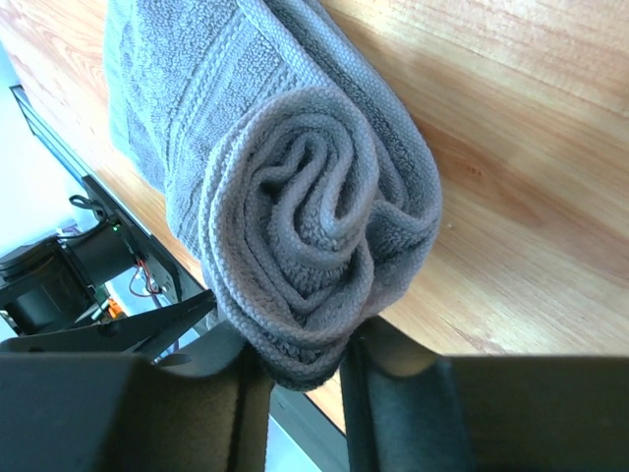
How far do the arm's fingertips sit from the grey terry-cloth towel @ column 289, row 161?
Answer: Around 59 millimetres.
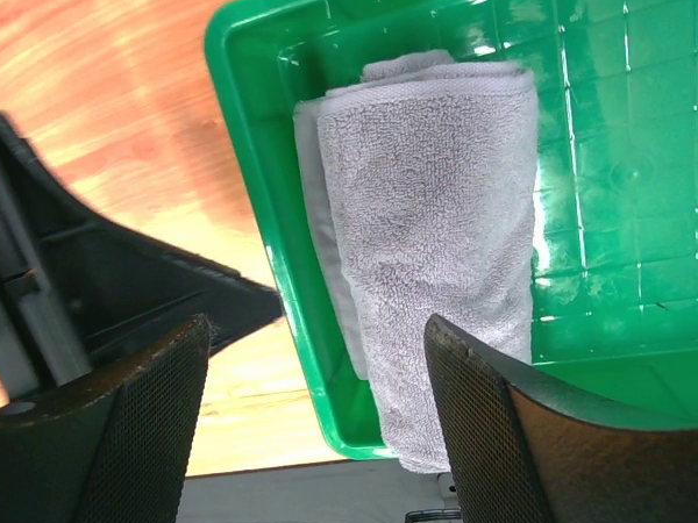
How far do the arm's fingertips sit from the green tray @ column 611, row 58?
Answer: Around 200 millimetres.
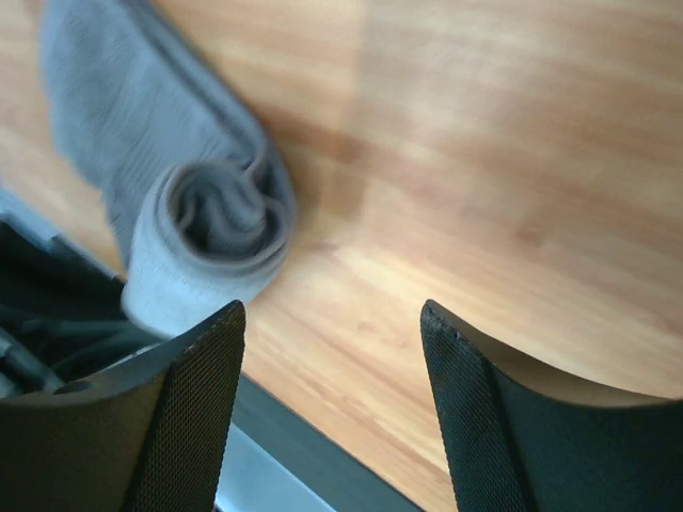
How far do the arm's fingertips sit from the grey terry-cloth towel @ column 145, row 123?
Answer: Around 186 millimetres.
